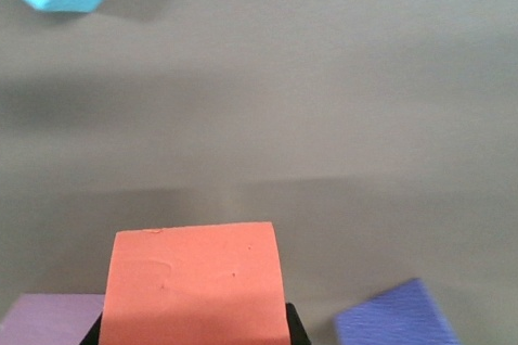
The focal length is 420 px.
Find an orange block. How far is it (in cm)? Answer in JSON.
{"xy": [196, 314], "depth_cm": 12.8}
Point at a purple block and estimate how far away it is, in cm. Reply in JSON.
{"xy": [44, 322], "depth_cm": 24.3}
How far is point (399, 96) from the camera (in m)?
0.222
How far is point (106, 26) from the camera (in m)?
0.216
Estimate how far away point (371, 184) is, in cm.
24.0
